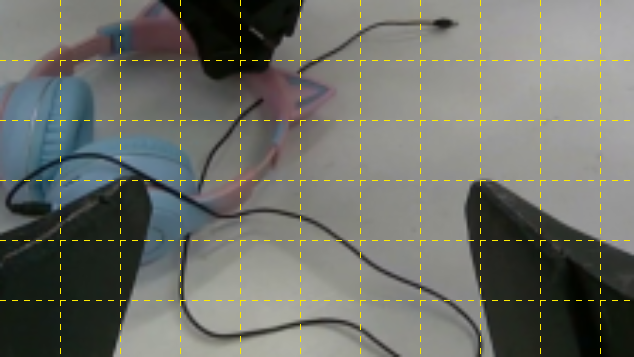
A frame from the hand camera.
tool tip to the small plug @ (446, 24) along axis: 35 centimeters
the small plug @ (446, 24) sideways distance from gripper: 12 centimeters to the right
